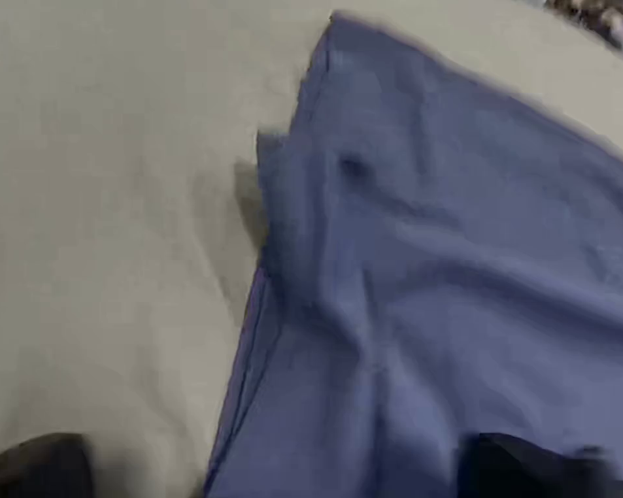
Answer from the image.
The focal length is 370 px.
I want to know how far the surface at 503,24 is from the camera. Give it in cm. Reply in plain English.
The distance between the lens and the surface at 503,24 is 46.7 cm.
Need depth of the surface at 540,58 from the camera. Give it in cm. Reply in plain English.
The surface at 540,58 appears at a camera distance of 41.9 cm.
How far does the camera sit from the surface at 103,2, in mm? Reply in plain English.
In camera coordinates, the surface at 103,2 has a depth of 244 mm.
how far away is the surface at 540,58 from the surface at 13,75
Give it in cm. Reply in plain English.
A straight line from the surface at 13,75 to the surface at 540,58 would be 59.1 cm long.
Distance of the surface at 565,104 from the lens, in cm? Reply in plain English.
The surface at 565,104 sits 34.7 cm from the camera.
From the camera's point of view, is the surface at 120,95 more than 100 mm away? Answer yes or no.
Yes.
